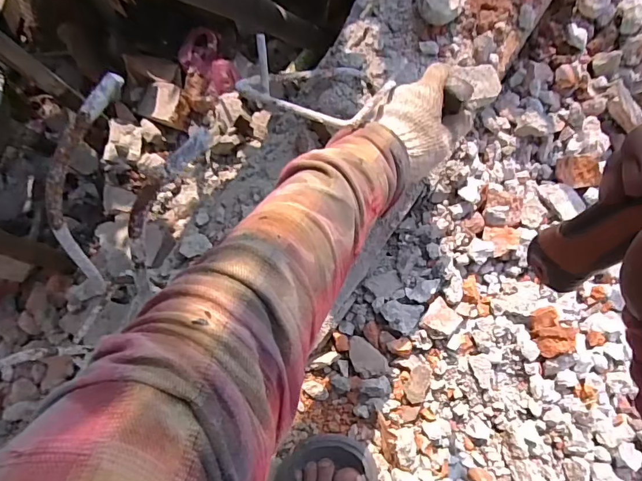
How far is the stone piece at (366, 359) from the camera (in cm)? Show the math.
Opposite edges: (349, 340), (387, 373)
Actual span ≈ 6.1 cm
Span in pixels = √((387 - 349)² + (373 - 340)²) = 50 px
Focal length ≈ 440 px
Distance from the camera = focal length × actual span / span in pixels = 440 × 6.1 / 50 = 53.7 cm
